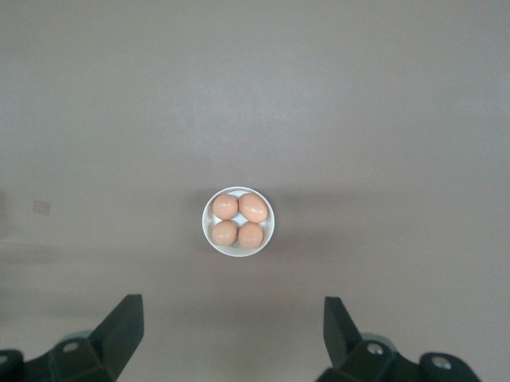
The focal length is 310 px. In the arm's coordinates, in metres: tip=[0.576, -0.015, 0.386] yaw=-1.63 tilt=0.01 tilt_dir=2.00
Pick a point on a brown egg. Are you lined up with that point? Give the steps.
Brown egg: pixel (252, 206)
Spot straight below the gripper: (250, 202)
Offset right in the image ~ 0.002 m
Offset up in the image ~ -0.006 m
Image right, in the arm's axes = (cos(yaw), sin(yaw)) = (cos(-1.63), sin(-1.63)) = (-0.059, -0.998)
Image up, in the arm's axes = (-sin(yaw), cos(yaw)) = (0.998, -0.059)
Move = offset right * image right + offset up * image up = 0.002 * (-0.059, -0.998) + (-0.006) * (0.998, -0.059) = (-0.006, -0.002) m
New position = tip + move = (0.576, -0.015) + (-0.006, -0.002) = (0.570, -0.017) m
Distance to move = sqrt((-0.006)**2 + (-0.002)**2) = 0.006 m
Lined up (within 0.02 m)? 0.006 < 0.02, so yes
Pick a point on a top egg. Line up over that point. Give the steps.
Top egg: pixel (225, 203)
Spot straight below the gripper: (250, 202)
Offset right in the image ~ -0.040 m
Offset up in the image ~ 0.001 m
Image right, in the arm's axes = (cos(yaw), sin(yaw)) = (cos(-1.63), sin(-1.63)) = (-0.059, -0.998)
Image up, in the arm's axes = (-sin(yaw), cos(yaw)) = (0.998, -0.059)
Move = offset right * image right + offset up * image up = -0.040 * (-0.059, -0.998) + 0.001 * (0.998, -0.059) = (0.003, 0.040) m
New position = tip + move = (0.576, -0.015) + (0.003, 0.040) = (0.579, 0.025) m
Distance to move = sqrt(0.003**2 + 0.040**2) = 0.040 m
Already lined up (within 0.02 m)? 0.040 >= 0.02, so no
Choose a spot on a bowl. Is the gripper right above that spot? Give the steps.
Bowl: pixel (234, 250)
Spot straight below the gripper: (250, 202)
Offset right in the image ~ -0.028 m
Offset up in the image ~ -0.081 m
Image right, in the arm's axes = (cos(yaw), sin(yaw)) = (cos(-1.63), sin(-1.63)) = (-0.059, -0.998)
Image up, in the arm's axes = (-sin(yaw), cos(yaw)) = (0.998, -0.059)
Move = offset right * image right + offset up * image up = -0.028 * (-0.059, -0.998) + (-0.081) * (0.998, -0.059) = (-0.079, 0.033) m
New position = tip + move = (0.576, -0.015) + (-0.079, 0.033) = (0.497, 0.018) m
Distance to move = sqrt((-0.079)**2 + 0.033**2) = 0.086 m
Lined up (within 0.02 m)? 0.086 >= 0.02, so no
